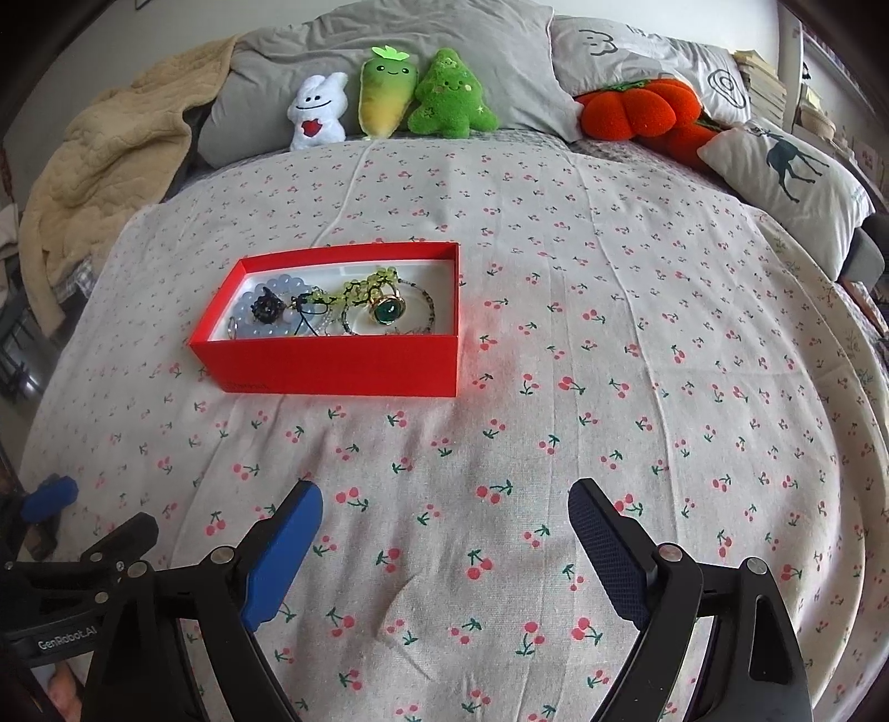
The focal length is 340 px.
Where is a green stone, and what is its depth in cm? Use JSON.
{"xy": [388, 309], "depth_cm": 20.1}
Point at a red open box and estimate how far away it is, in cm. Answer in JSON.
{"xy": [333, 364], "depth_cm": 19.3}
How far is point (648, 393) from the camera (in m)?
0.21
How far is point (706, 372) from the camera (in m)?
0.22
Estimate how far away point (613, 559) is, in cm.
7.4
